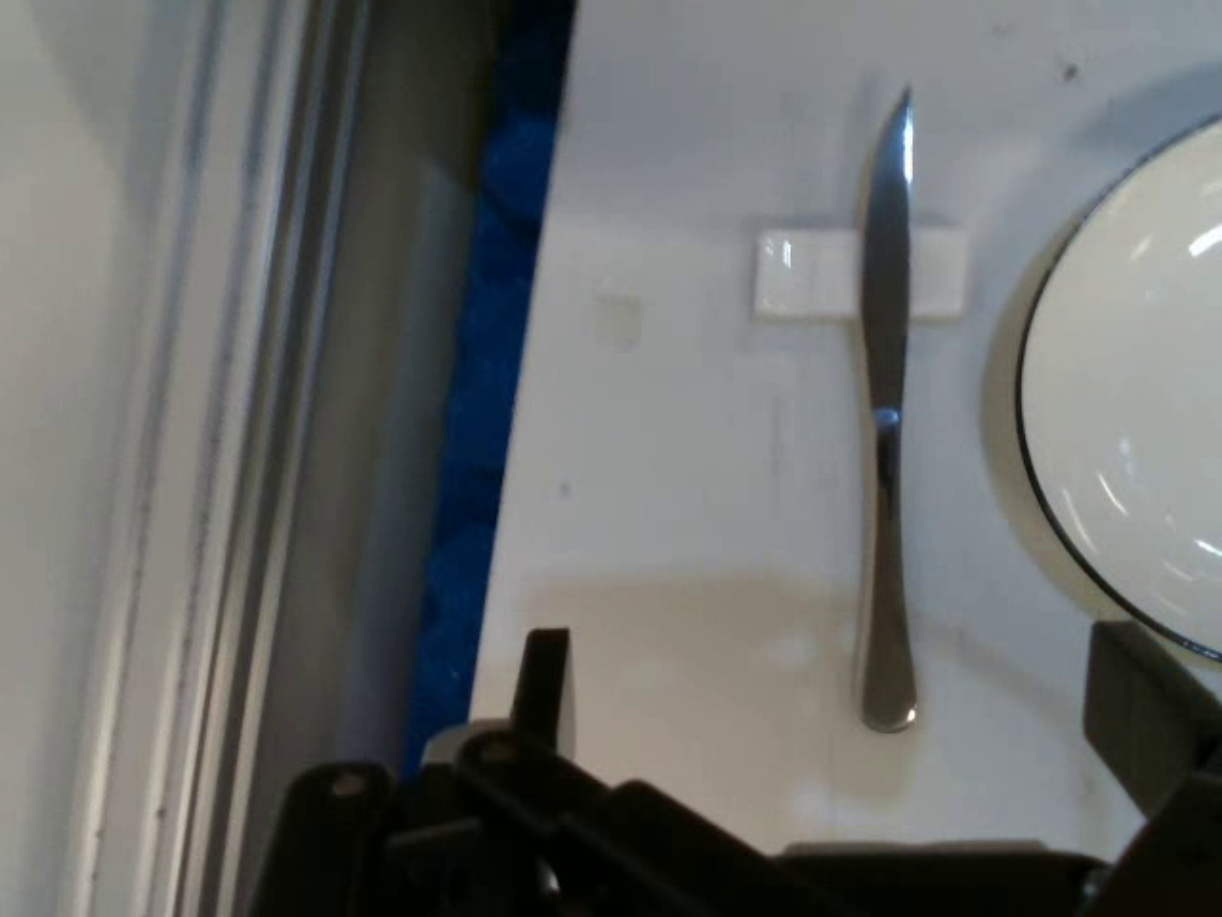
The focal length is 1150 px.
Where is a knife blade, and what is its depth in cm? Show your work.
Position in the image: (884, 650)
Edge pixels: (883, 131), (887, 730)
Size in pixels = sqrt((887 - 883)^2 + (730 - 131)^2) = 599 px
Actual size: about 21.8 cm
Depth = focal length * actual size / size in pixels = 1150 * 21.8 / 599 = 41.9 cm
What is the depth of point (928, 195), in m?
0.422
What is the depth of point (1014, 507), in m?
0.411
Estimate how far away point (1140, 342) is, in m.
0.390
